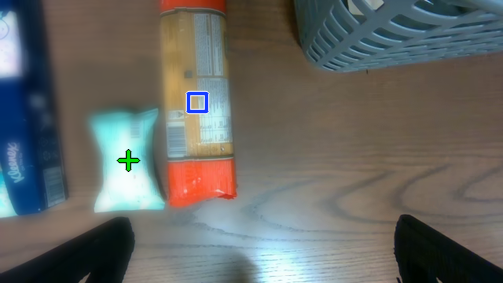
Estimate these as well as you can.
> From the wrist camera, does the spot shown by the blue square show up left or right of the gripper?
Left
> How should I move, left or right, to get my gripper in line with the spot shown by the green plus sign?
Left
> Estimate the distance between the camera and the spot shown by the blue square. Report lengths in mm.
310 mm
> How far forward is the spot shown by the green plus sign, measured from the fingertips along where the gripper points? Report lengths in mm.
194 mm
